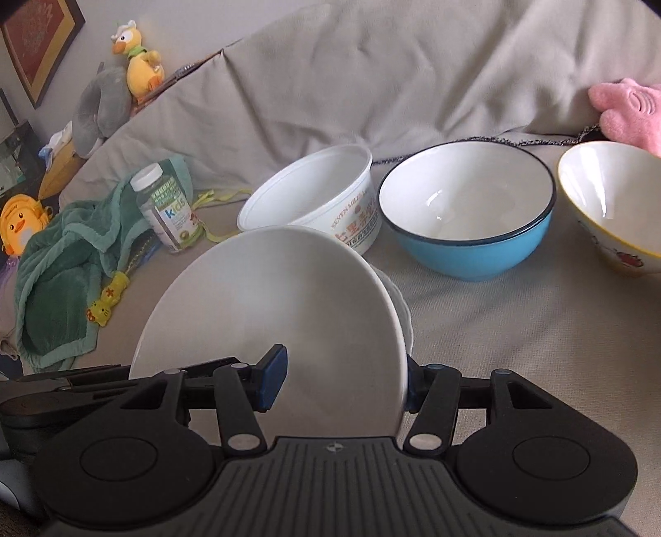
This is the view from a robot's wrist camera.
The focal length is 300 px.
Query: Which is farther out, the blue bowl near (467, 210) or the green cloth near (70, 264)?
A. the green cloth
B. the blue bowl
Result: A.
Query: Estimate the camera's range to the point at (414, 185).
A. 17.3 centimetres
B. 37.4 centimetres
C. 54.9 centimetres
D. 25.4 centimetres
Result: D.
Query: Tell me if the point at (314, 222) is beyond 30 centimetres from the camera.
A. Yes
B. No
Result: B.
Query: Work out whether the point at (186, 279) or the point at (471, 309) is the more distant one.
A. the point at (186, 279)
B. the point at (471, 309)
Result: B.
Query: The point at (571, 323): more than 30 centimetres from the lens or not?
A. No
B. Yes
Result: A.
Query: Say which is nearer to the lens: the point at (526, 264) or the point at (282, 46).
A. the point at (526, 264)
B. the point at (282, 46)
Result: A.
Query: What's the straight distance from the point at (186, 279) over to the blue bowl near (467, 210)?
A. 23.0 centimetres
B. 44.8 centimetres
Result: A.
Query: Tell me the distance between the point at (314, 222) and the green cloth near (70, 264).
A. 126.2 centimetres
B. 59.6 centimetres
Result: B.
